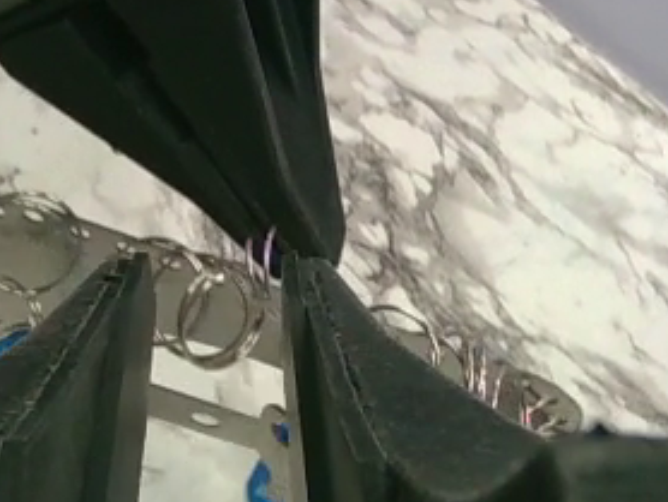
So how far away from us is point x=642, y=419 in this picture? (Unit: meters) 0.468
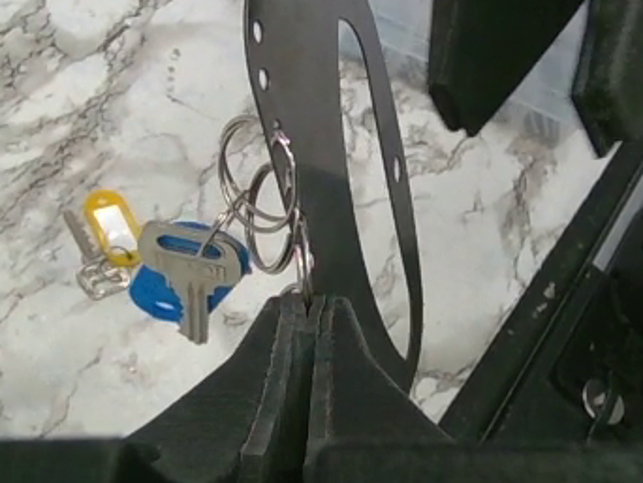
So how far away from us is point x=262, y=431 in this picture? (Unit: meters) 0.081
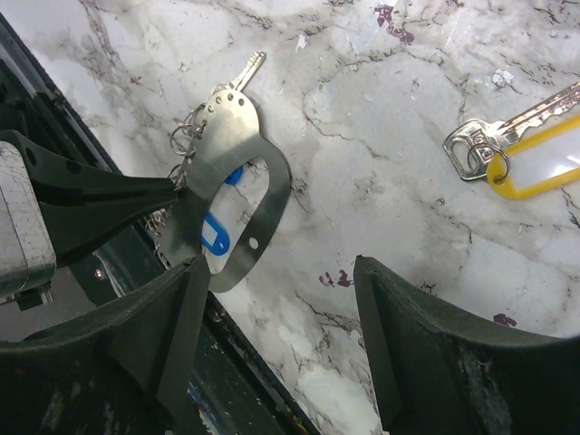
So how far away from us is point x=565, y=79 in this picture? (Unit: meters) 0.133
